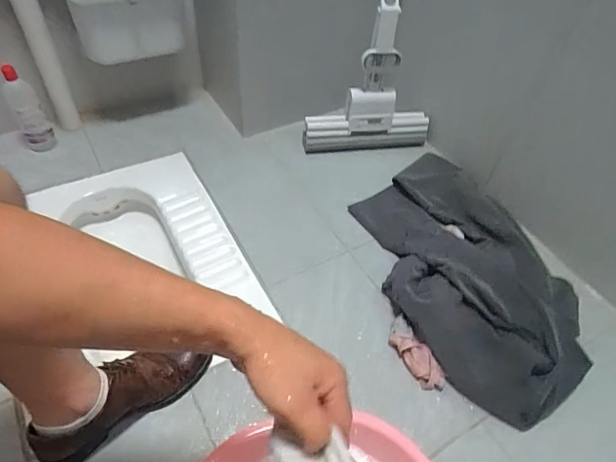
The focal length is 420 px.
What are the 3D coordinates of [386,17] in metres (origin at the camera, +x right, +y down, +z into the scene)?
(0.178, -0.483, 0.955)

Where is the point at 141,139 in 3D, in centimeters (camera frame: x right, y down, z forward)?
(-45.6, -25.1, 115.5)

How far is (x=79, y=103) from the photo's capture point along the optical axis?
1106 mm

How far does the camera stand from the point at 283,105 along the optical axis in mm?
1419

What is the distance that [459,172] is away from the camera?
3.336 ft

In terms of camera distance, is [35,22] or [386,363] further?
[35,22]

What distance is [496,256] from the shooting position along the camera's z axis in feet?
2.689

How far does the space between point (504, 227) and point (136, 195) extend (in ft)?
2.791

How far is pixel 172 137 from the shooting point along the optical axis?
1.176 meters

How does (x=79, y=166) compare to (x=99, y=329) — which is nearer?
(x=99, y=329)

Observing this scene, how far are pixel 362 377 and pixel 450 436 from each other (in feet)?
0.553

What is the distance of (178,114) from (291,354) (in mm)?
1031

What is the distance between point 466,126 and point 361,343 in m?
0.722

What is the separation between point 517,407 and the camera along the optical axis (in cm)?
69.9

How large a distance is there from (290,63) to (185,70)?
0.989 ft

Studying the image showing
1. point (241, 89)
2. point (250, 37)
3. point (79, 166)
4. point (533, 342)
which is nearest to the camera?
point (533, 342)

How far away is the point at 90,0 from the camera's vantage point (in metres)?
0.791

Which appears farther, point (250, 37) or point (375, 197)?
point (250, 37)

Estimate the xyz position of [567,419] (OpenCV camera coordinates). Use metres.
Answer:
(0.428, 0.311, 0.695)

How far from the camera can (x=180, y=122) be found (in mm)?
1188

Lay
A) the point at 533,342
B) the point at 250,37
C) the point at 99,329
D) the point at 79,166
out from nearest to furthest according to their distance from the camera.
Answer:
1. the point at 99,329
2. the point at 533,342
3. the point at 79,166
4. the point at 250,37

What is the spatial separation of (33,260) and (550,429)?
0.770m

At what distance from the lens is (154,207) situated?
1.009m
